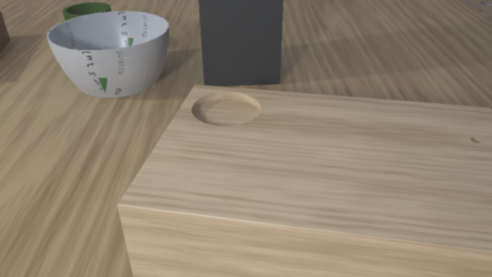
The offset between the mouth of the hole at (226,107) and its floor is 0.6cm.
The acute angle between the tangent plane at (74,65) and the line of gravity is 12 degrees.
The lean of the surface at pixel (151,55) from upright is 11 degrees.
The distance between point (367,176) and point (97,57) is 29.2cm.
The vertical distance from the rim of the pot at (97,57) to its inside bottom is 5.7cm.
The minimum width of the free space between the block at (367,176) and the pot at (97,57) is 12.0cm.
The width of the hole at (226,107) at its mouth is 4.9cm.
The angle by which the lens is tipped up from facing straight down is 57 degrees.
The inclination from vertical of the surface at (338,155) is 90 degrees.
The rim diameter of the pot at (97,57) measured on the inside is 12.3cm.
